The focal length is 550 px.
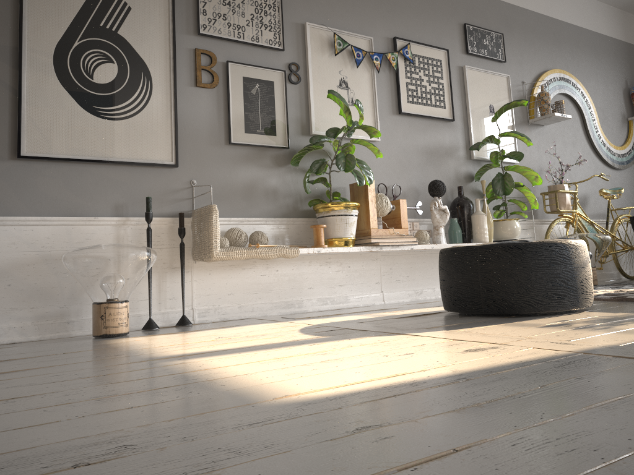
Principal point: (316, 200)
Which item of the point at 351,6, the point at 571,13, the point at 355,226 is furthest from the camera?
the point at 571,13

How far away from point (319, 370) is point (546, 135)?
4390mm

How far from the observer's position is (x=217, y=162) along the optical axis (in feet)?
10.8

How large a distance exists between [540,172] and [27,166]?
4.17 meters

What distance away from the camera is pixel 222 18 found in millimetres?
3418

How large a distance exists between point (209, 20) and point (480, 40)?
8.28 ft

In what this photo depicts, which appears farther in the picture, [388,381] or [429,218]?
[429,218]

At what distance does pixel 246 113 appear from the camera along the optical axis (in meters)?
3.42

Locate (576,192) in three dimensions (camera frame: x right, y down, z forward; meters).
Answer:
(2.26, -0.07, 4.78)

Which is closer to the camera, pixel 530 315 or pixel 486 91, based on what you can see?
pixel 530 315

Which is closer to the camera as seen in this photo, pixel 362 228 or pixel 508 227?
pixel 362 228

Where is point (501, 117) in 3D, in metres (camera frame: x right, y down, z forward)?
(1.61, -0.72, 4.77)

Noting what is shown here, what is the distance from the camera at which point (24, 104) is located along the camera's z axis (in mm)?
2743

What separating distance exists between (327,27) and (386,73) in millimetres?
588

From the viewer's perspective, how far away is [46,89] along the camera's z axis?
2810 mm

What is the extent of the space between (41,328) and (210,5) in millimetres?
2077

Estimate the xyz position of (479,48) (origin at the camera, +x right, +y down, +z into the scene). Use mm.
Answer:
(1406, -1312, 4738)

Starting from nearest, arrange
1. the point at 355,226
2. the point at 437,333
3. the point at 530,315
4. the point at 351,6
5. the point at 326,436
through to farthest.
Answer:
the point at 326,436
the point at 437,333
the point at 530,315
the point at 355,226
the point at 351,6

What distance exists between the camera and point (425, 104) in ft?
14.1

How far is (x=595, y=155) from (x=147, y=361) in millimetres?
5153

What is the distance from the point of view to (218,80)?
11.0ft

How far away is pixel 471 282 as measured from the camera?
2.57 metres

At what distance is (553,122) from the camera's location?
5017 millimetres
